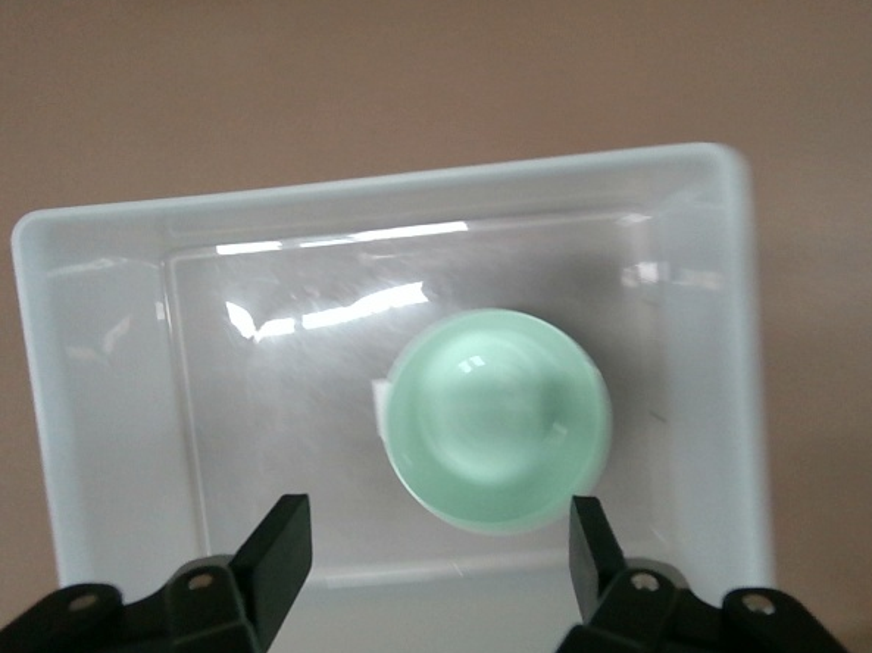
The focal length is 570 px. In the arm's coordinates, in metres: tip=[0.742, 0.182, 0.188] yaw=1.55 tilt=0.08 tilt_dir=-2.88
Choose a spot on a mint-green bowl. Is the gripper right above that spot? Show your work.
Mint-green bowl: at (497, 408)
Going straight down, the gripper lands at: (466, 420)
Error right in the image ≈ 0.019 m
Error up in the image ≈ 0.007 m
Image right, in the arm's axes = (cos(yaw), sin(yaw)) = (cos(1.55), sin(1.55)) = (0.021, 1.000)
Image up, in the arm's axes = (-sin(yaw), cos(yaw)) = (-1.000, 0.021)
Move = error right × image right + error up × image up = 0.019 × (0.021, 1.000) + 0.007 × (-1.000, 0.021) = (-0.007, 0.019) m
Goal = tip + move = (0.742, 0.182) + (-0.007, 0.019) = (0.735, 0.201) m
Length of the move = √((-0.007)² + 0.019²) = 0.02025 m
Lined up (within 0.02 m)? 0.02025 ≥ 0.02, so no
